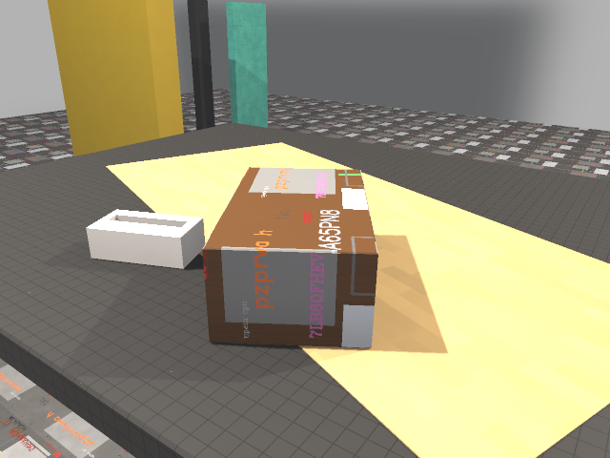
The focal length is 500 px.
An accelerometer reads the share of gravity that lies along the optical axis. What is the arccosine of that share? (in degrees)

68 degrees.

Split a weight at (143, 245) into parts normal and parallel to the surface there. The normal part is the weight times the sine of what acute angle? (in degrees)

0 degrees.

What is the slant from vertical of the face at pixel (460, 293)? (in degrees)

90 degrees.

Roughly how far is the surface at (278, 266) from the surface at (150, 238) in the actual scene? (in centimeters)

15.7 centimetres.

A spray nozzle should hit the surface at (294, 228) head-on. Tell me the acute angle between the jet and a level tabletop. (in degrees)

90 degrees.

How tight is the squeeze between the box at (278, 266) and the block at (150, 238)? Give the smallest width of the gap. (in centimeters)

3.6 centimetres.

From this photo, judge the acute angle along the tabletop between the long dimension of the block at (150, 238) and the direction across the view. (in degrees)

13 degrees.

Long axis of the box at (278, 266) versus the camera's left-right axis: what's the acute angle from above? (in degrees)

87 degrees.

